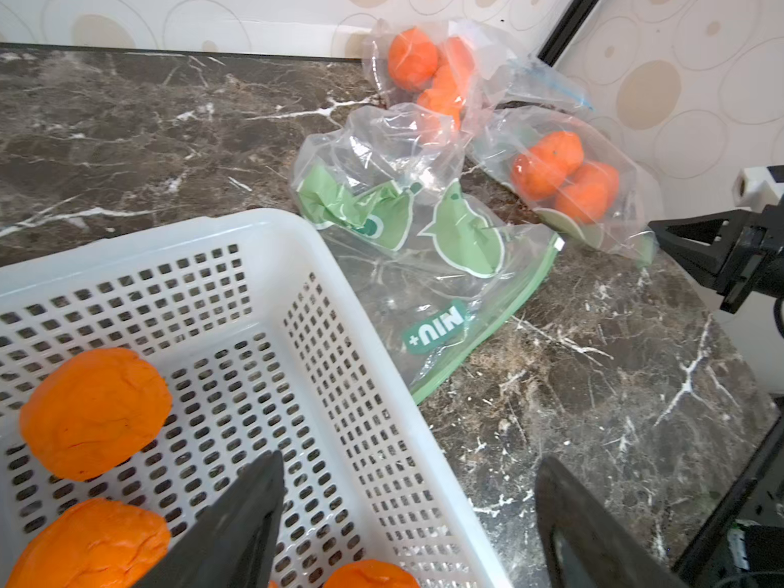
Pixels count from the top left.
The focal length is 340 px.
- I'm trying to figure out which is farther from the gripper's fingertips, the bag at <444, 269> or the orange at <96, 411>. Which is it?
- the bag
- Suppose the green zip strip doesn't move. Would the orange at <96, 411> have to travel farther from the camera or closer to the camera to reach it?
- farther
- in the picture, is the green zip strip down or up relative to the bag at <444, 269>?
- down
- To bring the orange at <96, 411> to the green zip strip, should the robot move it toward the left or the right side of the image?
- right
